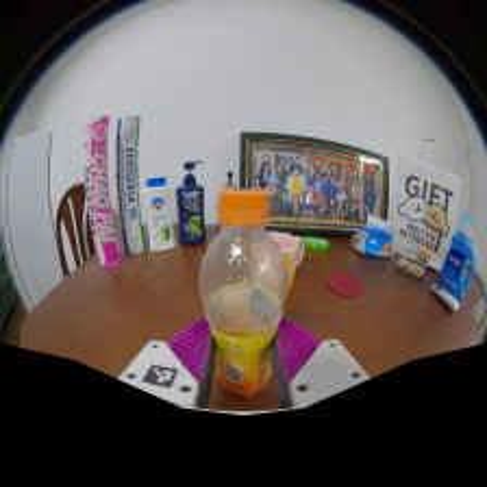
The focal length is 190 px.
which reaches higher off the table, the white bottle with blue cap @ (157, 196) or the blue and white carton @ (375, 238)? The one that's taller is the white bottle with blue cap.
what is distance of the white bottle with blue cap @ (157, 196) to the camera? The white bottle with blue cap @ (157, 196) is at a depth of 45.8 cm.
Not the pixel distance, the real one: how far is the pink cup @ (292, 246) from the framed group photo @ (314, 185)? The actual distance between the pink cup @ (292, 246) and the framed group photo @ (314, 185) is close to 35.7 cm.
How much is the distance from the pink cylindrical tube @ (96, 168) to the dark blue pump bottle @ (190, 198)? The direct distance between the pink cylindrical tube @ (96, 168) and the dark blue pump bottle @ (190, 198) works out to 27.5 cm.
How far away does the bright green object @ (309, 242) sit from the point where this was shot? The camera depth at the bright green object @ (309, 242) is 55.2 cm.
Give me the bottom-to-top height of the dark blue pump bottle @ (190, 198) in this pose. As it sits, the dark blue pump bottle @ (190, 198) is 18.5 cm tall.
